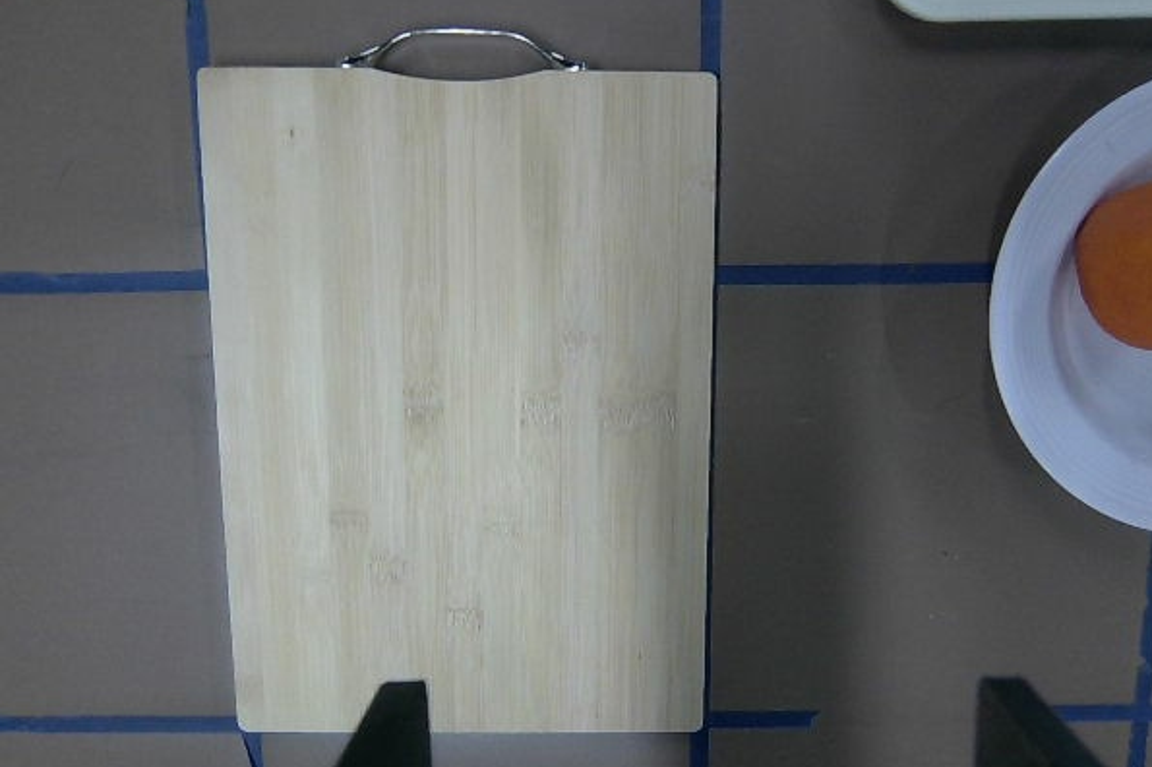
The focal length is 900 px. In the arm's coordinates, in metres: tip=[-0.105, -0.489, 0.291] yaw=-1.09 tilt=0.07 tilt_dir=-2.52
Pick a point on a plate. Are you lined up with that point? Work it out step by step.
Plate: pixel (1133, 427)
Spot straight below the gripper: (644, 400)
Error right in the image ~ 0.241 m
Error up in the image ~ -0.016 m
Image right, in the arm's axes = (cos(yaw), sin(yaw)) = (cos(-1.09), sin(-1.09)) = (0.462, -0.887)
Image up, in the arm's axes = (-sin(yaw), cos(yaw)) = (0.887, 0.462)
Move = error right * image right + error up * image up = 0.241 * (0.462, -0.887) + (-0.016) * (0.887, 0.462) = (0.097, -0.221) m
New position = tip + move = (-0.105, -0.489) + (0.097, -0.221) = (-0.008, -0.710) m
Length of the move = sqrt(0.097**2 + (-0.221)**2) = 0.241 m
Lined up (within 0.02 m)? 0.241 >= 0.02, so no
